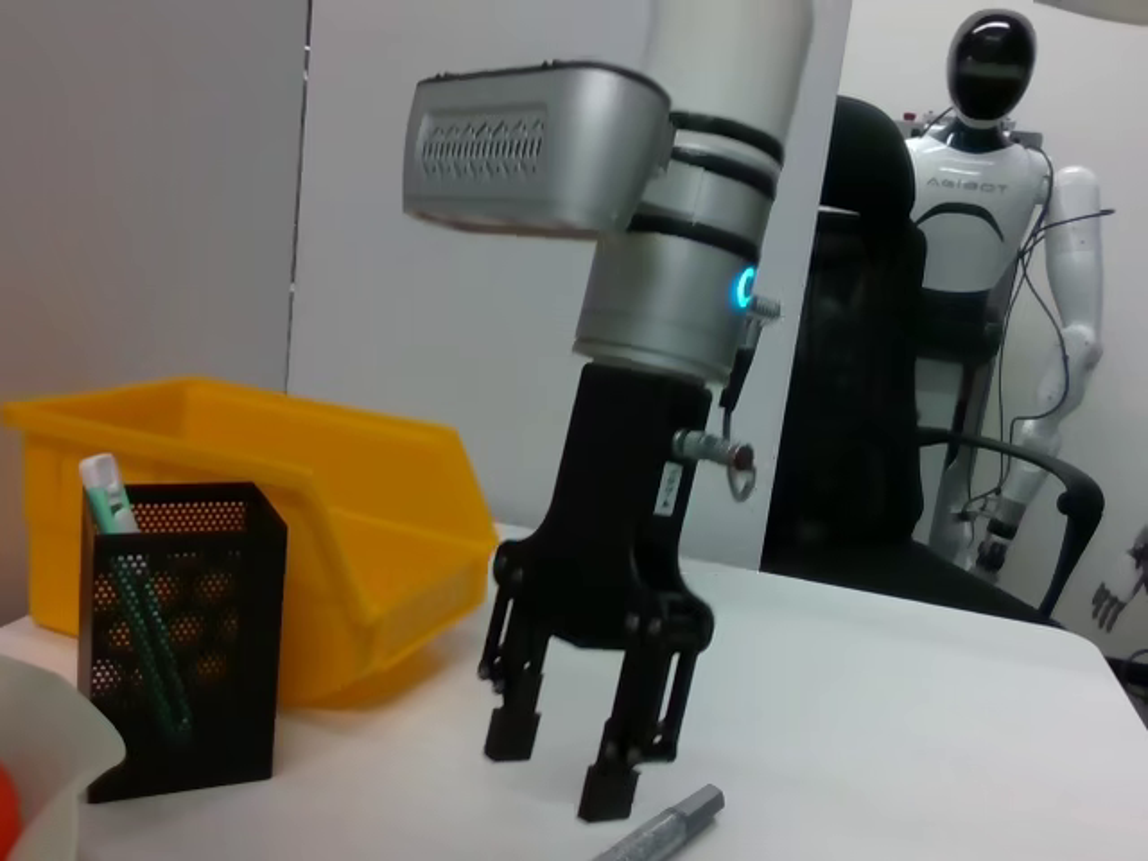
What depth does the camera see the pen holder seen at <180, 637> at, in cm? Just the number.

42.7

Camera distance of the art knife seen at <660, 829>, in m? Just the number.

0.430

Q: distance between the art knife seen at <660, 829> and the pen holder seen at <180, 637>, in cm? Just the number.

20.1

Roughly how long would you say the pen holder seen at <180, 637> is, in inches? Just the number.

5.1

